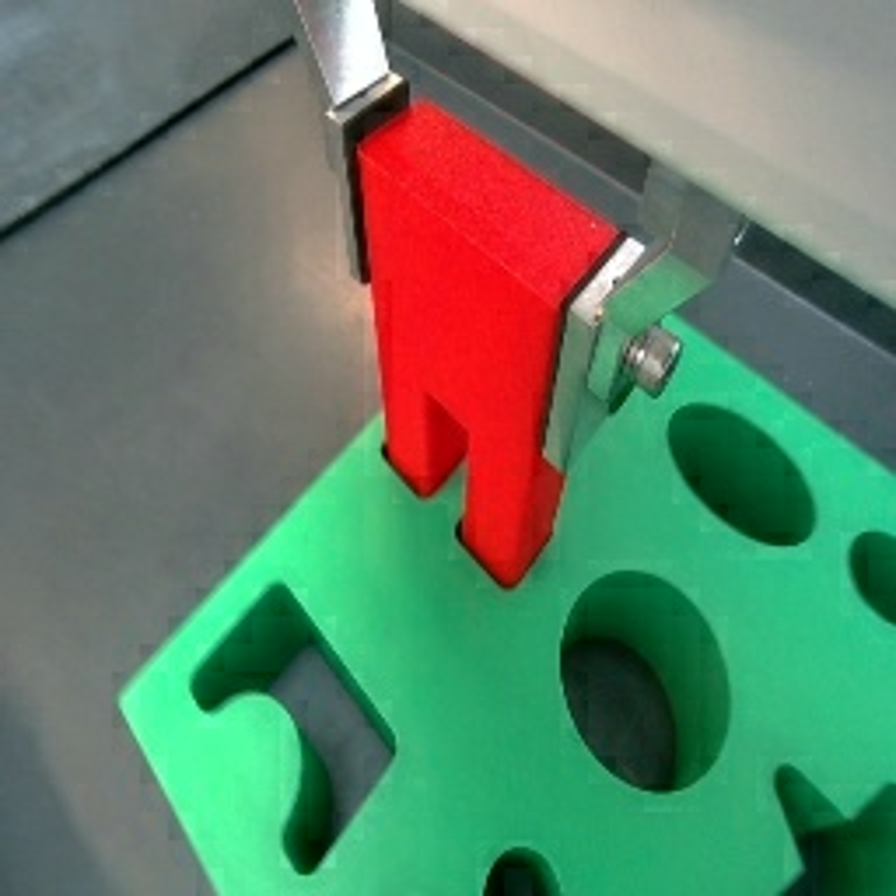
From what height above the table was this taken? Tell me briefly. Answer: The camera is at 0.223 m.
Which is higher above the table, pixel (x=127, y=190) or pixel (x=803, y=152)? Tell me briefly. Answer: It's pixel (x=803, y=152).
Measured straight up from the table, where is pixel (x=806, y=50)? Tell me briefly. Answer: Its height is 0.192 m.
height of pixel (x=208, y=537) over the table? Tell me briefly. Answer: It's 0.000 m up.
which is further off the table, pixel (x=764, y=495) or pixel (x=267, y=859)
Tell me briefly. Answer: It's pixel (x=267, y=859).
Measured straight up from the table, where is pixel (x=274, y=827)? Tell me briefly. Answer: Its height is 0.050 m.
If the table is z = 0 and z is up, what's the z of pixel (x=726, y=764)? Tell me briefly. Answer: Its height is 0.049 m.
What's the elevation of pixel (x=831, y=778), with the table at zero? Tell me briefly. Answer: It's 0.049 m up.
